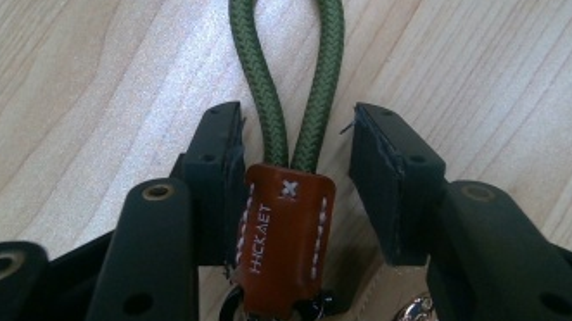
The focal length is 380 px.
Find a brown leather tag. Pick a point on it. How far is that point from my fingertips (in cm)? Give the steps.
Where the fingertips would meet: at (308, 146), depth: about 11.2 cm
Brown leather tag: at (286, 218), depth: about 9.9 cm
Ahead = object depth - fingertip depth = 9.9 - 11.2 = -1.3 cm
Right of the fingertips: about -0.7 cm
Down from the fingertips: about 1.9 cm
Distance = sqrt(ahead^2 + right^2 + down^2) = sqrt((-1.3)^2 + (-0.7)^2 + 1.9^2) = 2.4 cm
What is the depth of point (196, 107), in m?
0.112
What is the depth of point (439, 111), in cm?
11.4
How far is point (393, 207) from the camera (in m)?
0.075
